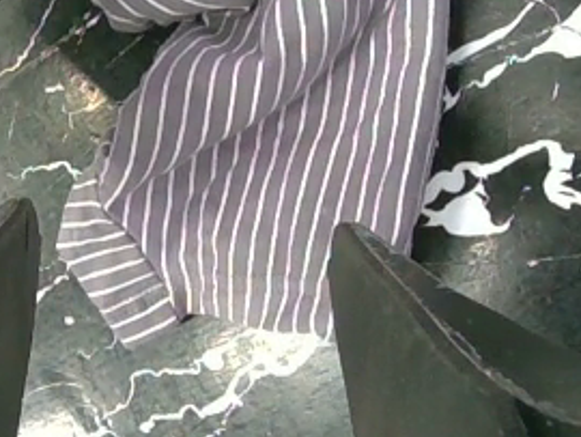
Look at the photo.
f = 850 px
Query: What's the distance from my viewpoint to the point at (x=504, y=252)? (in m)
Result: 0.26 m
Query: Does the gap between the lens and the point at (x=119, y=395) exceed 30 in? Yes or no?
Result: no
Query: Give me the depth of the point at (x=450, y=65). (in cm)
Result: 25 cm
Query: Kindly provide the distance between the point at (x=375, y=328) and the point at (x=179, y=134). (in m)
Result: 0.16 m
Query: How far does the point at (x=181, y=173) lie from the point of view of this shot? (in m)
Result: 0.27 m
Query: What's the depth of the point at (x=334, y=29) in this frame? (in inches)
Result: 9 in
